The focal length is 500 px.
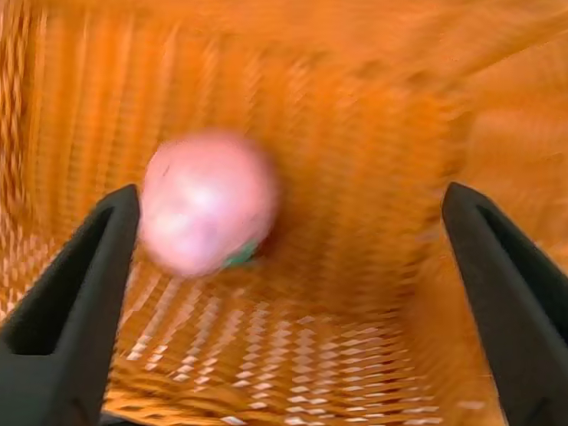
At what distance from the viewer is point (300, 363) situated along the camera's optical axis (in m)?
0.241

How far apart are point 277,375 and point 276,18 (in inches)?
6.47

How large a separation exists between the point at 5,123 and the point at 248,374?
0.653 feet

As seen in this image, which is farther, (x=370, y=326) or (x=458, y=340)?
(x=370, y=326)

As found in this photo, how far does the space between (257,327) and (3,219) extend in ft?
0.543

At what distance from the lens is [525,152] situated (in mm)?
204

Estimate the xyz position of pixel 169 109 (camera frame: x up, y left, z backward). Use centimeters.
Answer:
(5.7, 6.4, -27.1)

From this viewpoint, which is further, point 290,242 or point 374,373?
point 290,242

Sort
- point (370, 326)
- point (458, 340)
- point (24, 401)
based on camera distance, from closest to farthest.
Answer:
point (24, 401)
point (458, 340)
point (370, 326)

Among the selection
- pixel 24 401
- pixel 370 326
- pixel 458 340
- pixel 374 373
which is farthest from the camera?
pixel 370 326

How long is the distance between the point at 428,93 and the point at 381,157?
1.46 inches

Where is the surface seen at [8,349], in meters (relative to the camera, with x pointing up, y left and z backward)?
(-0.022, 0.044, -0.074)

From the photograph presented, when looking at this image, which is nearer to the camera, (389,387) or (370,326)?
(389,387)

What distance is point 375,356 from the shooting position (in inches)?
9.77

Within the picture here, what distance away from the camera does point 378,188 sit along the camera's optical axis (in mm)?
259

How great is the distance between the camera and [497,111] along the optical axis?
22.2cm

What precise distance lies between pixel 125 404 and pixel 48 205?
0.150 metres

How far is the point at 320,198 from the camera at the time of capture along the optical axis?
0.266m

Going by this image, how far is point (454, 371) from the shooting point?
0.207m

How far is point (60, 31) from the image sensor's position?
0.272m

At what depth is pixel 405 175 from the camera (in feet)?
0.836

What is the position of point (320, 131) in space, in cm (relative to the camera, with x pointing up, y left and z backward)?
(4.2, -1.8, -25.9)

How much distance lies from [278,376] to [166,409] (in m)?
0.057
